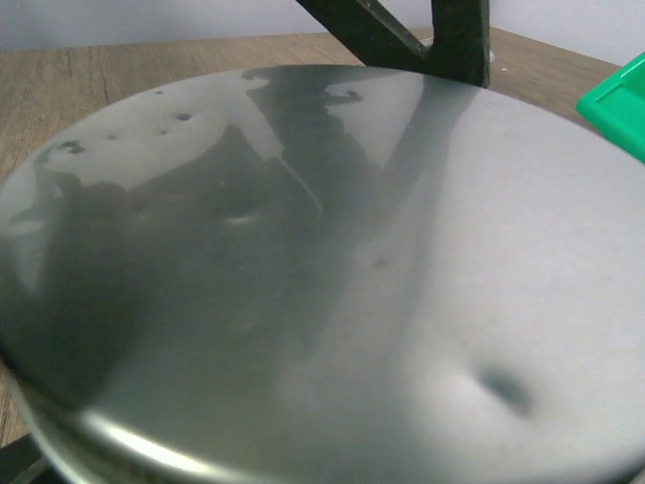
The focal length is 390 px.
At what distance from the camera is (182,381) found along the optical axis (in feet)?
0.098

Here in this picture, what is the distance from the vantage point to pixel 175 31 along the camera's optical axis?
20.75 inches

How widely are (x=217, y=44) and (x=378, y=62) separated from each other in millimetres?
445

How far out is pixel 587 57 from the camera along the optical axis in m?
0.509

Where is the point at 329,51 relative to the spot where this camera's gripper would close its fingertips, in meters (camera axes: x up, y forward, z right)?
(0.266, 0.381, 0.009)

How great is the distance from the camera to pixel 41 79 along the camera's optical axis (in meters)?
0.362

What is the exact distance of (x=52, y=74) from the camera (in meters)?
0.373

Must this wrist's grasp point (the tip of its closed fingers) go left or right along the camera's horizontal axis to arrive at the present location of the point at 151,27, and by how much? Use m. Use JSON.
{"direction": "left", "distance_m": 0.225}

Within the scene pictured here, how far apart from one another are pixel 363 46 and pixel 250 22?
0.537 metres

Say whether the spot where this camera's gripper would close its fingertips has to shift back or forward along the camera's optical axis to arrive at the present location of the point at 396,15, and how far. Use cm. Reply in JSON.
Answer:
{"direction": "forward", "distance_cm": 55.3}

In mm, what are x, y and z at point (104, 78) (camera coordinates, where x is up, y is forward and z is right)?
(156, 371, -206)

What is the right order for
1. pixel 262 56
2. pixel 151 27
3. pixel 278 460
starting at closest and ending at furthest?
pixel 278 460, pixel 262 56, pixel 151 27

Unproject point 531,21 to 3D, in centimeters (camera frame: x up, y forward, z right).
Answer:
(34.2, 60.4, 32.8)

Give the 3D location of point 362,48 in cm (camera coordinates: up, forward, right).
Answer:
(5.2, 10.5, 1.1)

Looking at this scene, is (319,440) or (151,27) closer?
(319,440)

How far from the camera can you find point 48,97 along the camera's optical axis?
328mm

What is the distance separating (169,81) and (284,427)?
15.99 inches

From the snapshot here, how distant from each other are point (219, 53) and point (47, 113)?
0.208m

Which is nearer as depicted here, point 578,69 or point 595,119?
point 595,119

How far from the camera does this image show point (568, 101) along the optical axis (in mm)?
376

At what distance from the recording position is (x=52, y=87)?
34.7cm

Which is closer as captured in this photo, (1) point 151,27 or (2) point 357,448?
(2) point 357,448

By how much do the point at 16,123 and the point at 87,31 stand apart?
0.276 meters

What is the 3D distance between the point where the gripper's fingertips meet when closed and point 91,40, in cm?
57.4

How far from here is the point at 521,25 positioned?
621 millimetres

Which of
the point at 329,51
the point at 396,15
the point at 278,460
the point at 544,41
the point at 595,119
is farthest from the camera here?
the point at 396,15

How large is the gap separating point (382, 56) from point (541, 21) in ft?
2.118
